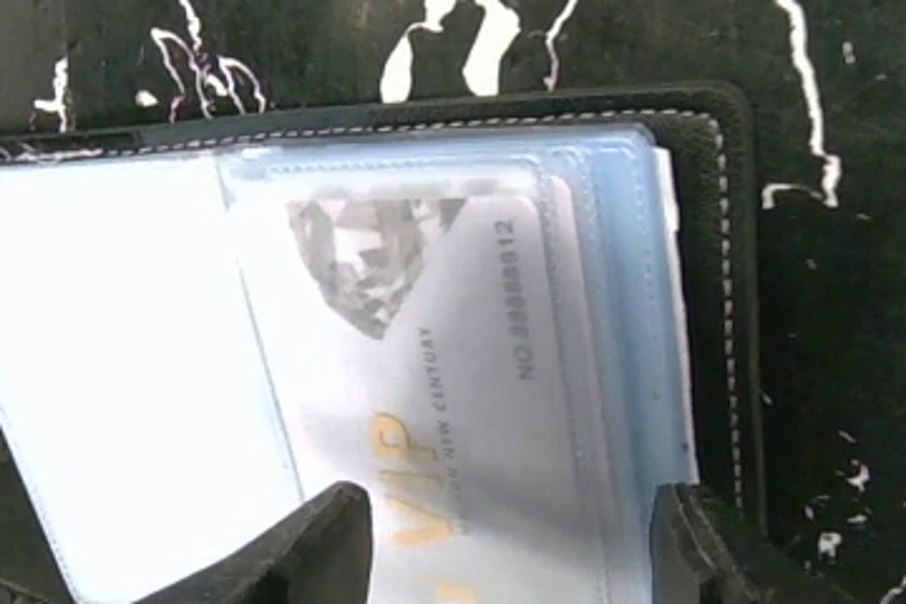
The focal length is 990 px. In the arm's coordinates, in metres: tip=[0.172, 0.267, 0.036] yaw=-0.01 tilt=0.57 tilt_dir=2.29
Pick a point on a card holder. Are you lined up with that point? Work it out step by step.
Card holder: at (698, 127)
Where the gripper would land: (532, 473)
Offset right in the image: about 0.019 m
Offset up in the image: about 0.053 m
Image right, in the arm's axes = (cos(yaw), sin(yaw)) = (cos(-0.01), sin(-0.01)) = (1.000, -0.010)
Image up, in the arm's axes = (-sin(yaw), cos(yaw)) = (0.010, 1.000)
Move = offset right * image right + offset up * image up = 0.019 * (1.000, -0.010) + 0.053 * (0.010, 1.000) = (0.020, 0.053) m
Target = tip + move = (0.172, 0.267) + (0.020, 0.053) = (0.192, 0.320) m
Length of the move = sqrt(0.020^2 + 0.053^2) = 0.057 m
Lined up (within 0.02 m)? 0.057 >= 0.02, so no
